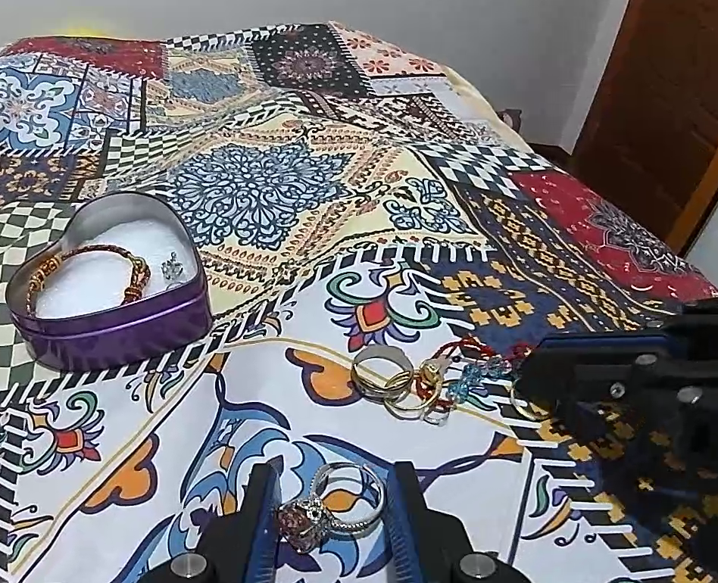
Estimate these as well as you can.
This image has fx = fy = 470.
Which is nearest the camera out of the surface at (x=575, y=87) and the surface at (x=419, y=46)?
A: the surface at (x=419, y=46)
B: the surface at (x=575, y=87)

A

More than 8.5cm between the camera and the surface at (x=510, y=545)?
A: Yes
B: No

A

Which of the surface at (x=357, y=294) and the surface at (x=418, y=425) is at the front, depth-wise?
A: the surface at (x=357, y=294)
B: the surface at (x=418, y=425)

B

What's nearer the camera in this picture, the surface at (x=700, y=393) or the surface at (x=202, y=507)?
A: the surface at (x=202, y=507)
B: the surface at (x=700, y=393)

B

